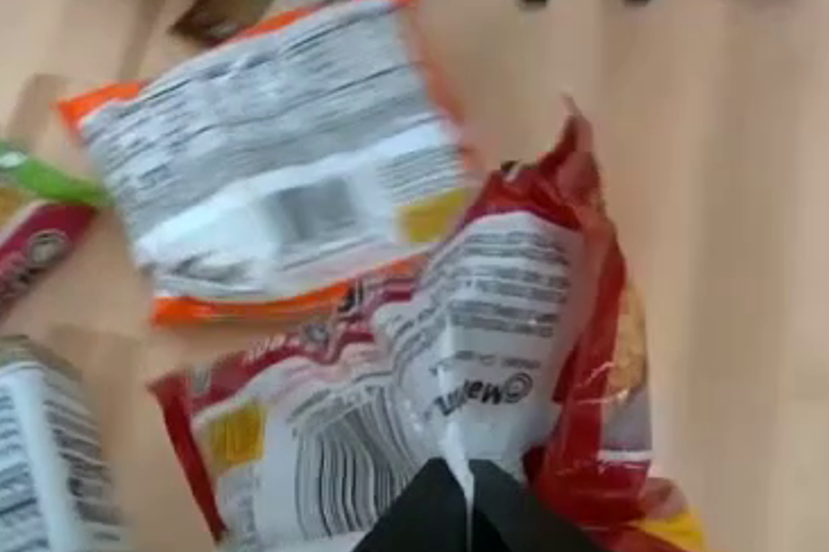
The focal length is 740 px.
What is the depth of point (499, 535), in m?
0.080
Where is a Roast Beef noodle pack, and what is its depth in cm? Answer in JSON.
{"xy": [474, 360], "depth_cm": 10.9}
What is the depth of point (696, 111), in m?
0.282
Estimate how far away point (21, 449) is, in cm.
21.4
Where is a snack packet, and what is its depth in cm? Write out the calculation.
Location: (279, 157)
Edge pixels: (128, 232), (445, 104)
Apparent span = √((445 - 128)² + (232 - 104)²) = 342 px
Actual span ≈ 11.7 cm
Depth = focal length × actual span / apparent span = 740 × 11.7 / 342 = 25.3 cm
